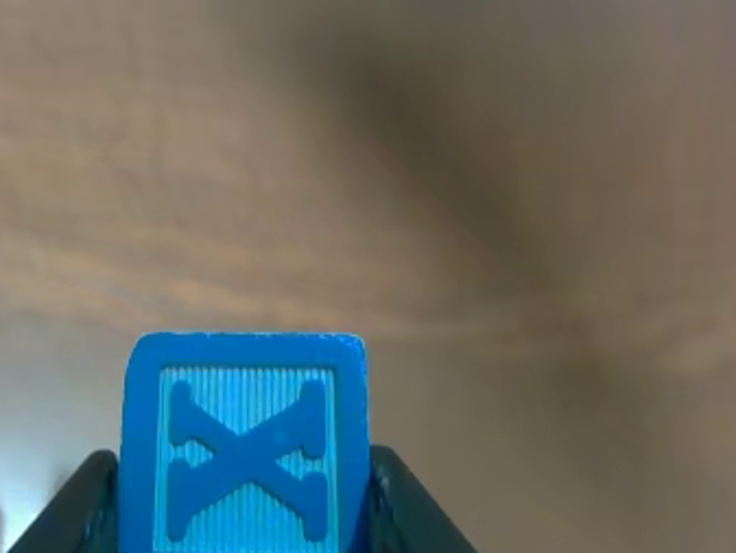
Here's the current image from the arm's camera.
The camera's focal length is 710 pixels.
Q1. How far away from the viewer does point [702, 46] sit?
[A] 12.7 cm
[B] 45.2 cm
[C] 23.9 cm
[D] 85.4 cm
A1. B

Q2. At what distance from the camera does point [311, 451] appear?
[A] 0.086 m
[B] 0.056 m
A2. A

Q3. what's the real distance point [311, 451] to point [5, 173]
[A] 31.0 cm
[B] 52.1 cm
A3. A

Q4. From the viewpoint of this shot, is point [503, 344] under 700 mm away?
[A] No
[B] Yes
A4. B

